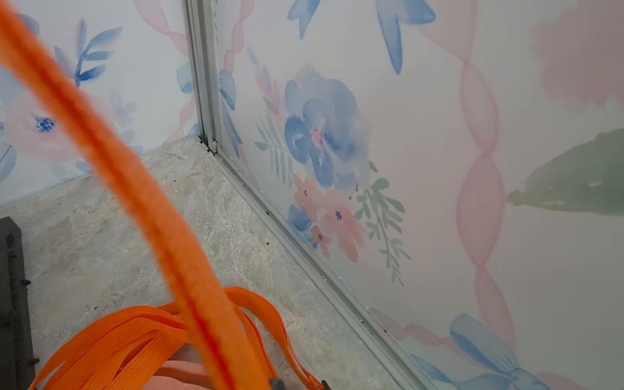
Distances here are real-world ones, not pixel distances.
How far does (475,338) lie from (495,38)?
0.25 meters

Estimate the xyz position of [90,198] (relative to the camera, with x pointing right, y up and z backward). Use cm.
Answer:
(-35.5, -0.5, -46.9)

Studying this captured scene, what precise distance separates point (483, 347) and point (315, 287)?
0.653 ft

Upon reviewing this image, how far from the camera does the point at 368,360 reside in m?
0.38

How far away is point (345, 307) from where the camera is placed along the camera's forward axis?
44.1 centimetres

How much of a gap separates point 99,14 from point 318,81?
0.33 m

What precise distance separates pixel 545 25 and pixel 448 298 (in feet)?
0.74

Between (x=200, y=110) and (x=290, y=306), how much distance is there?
15.49 inches

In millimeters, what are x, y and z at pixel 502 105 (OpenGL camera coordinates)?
(127, 56, -240)

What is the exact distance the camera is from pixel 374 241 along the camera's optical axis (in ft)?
1.29

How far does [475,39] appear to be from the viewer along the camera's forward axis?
239mm

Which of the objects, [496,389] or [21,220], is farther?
[21,220]

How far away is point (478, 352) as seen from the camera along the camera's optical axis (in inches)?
12.98

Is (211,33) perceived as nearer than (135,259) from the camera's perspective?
No

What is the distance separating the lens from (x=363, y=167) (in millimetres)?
365

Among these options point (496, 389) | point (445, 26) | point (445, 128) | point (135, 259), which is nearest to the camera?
point (445, 26)

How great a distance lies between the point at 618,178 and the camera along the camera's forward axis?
0.21 meters

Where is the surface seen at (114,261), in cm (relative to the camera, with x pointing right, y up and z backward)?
(-27.6, -8.7, -40.8)

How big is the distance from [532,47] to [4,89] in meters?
0.57

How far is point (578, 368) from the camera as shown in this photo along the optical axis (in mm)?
262

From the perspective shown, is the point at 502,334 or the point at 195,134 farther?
the point at 195,134

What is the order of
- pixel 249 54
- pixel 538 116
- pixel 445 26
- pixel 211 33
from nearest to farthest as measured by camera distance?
pixel 538 116 < pixel 445 26 < pixel 249 54 < pixel 211 33

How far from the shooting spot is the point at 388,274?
0.40 meters
